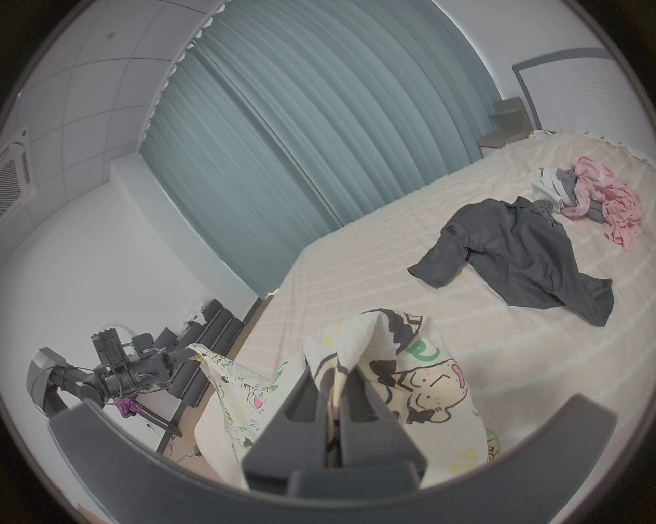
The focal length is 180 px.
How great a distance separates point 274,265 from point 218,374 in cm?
185.3

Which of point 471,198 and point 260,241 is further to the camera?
point 260,241

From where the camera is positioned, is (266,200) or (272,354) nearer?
(272,354)

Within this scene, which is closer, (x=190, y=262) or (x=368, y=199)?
(x=368, y=199)

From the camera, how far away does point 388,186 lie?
127.3cm

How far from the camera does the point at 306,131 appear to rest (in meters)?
1.154

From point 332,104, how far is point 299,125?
295 millimetres

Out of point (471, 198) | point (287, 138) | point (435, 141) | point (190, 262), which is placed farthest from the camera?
point (190, 262)

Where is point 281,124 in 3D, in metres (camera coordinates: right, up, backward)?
(-0.361, 1.090, -1.149)

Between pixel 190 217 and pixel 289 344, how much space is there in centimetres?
230.7

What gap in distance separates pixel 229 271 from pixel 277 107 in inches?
79.95

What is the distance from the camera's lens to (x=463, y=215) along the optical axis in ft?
1.344

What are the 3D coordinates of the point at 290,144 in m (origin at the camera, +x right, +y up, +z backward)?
(-0.292, 0.937, -1.236)

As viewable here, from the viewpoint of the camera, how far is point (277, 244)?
72.99 inches

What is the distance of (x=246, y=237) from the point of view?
74.96 inches

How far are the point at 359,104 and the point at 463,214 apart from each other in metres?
1.130

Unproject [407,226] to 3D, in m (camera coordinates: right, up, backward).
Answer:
(0.353, 0.159, -0.738)

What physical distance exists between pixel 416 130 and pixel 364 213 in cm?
76.5

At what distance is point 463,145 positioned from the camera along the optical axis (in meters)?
0.951

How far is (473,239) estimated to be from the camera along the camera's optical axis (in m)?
0.350

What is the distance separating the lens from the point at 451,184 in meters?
0.763

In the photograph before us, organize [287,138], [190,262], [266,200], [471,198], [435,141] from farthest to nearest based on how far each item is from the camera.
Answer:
[190,262] > [266,200] > [287,138] > [435,141] > [471,198]

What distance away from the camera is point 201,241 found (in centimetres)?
206.1
